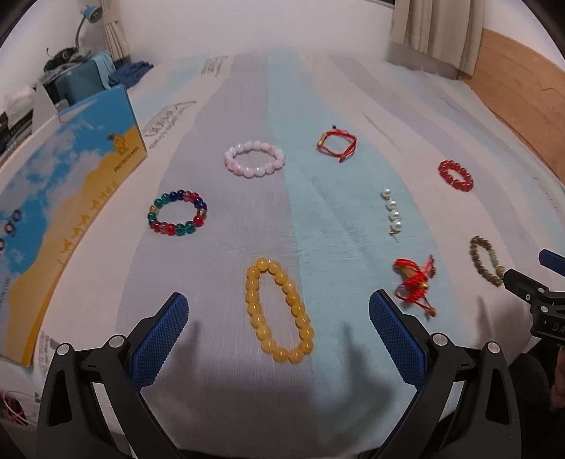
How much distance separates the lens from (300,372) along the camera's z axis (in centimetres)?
12.6

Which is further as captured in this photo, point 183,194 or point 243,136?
point 243,136

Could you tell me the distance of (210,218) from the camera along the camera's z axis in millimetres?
204

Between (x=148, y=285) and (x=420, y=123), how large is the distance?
0.596 metres

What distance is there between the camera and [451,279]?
0.547ft

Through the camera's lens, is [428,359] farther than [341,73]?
No

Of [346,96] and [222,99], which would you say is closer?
[222,99]

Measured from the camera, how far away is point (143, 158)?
0.268 metres

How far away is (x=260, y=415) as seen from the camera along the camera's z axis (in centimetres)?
10.6

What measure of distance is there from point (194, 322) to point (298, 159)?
21.5 cm

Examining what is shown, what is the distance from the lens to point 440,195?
240 mm

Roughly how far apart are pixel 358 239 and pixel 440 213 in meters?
0.127

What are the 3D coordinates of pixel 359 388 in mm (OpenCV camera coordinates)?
(53, 107, 117)

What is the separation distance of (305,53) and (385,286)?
113.9 centimetres

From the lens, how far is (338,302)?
15.8cm

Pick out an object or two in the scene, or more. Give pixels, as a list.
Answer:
- wooden board (526, 89)
- red cord bracelet (336, 146)
- blue suitcase (80, 80)
- pink bead bracelet (254, 158)
- yellow bead bracelet (279, 311)
- multicoloured bead bracelet (176, 212)

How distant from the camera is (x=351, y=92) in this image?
53.4cm

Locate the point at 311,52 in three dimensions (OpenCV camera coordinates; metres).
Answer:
(0.154, -0.901, 0.865)
